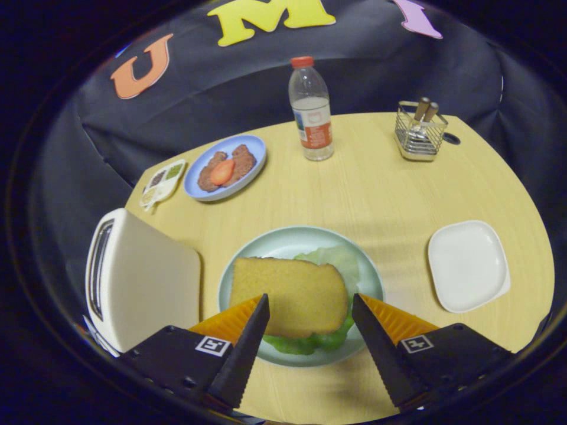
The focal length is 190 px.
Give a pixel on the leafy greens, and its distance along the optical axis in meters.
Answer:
(336,262), 0.214 meters

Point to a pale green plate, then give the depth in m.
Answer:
[283,239], 0.261 m

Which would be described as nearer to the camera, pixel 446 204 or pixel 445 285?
pixel 445 285

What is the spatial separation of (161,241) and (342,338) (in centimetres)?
25.8

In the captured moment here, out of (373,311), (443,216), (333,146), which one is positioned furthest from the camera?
(333,146)

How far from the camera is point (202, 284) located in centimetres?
27.1

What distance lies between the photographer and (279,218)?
0.998 ft

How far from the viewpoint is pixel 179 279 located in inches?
8.69

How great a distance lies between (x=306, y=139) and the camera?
0.320 metres

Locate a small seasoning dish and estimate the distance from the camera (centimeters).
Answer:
(164, 183), 45.2 centimeters

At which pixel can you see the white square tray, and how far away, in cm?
[468, 265], 15.7 cm

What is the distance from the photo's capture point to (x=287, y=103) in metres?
0.534

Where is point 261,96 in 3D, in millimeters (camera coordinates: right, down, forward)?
(-91, -434, 509)

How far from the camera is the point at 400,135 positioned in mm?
300

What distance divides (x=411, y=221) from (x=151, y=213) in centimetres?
57.8

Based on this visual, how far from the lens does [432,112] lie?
0.169 meters

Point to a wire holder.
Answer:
(418, 133)

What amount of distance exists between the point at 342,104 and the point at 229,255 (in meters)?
0.617

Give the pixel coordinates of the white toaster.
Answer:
[139,277]

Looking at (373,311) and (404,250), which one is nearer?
(373,311)

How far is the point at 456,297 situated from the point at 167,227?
547mm

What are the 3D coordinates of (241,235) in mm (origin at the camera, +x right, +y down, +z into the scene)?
(-69, 43, 305)

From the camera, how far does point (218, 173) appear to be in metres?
0.385
